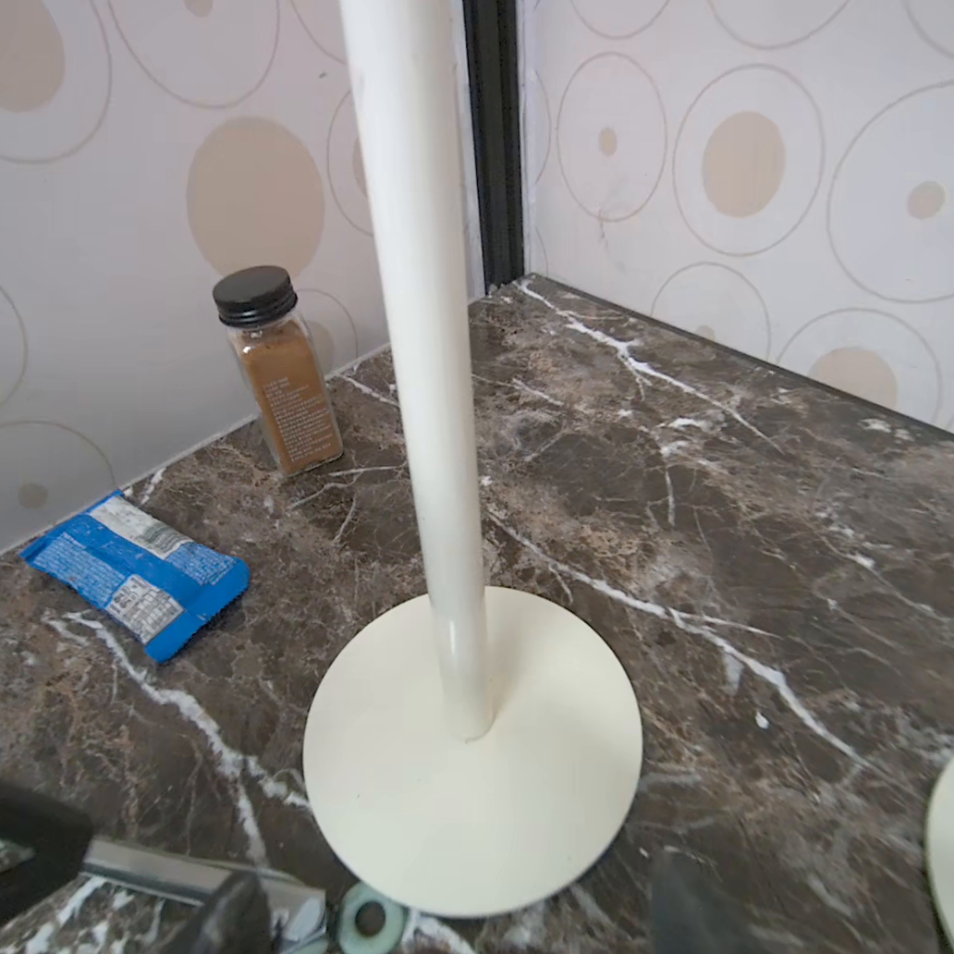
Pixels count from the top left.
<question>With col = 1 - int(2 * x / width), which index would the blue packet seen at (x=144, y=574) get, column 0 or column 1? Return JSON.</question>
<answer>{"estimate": "column 1"}</answer>
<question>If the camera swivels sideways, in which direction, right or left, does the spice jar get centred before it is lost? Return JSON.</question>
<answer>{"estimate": "left"}</answer>
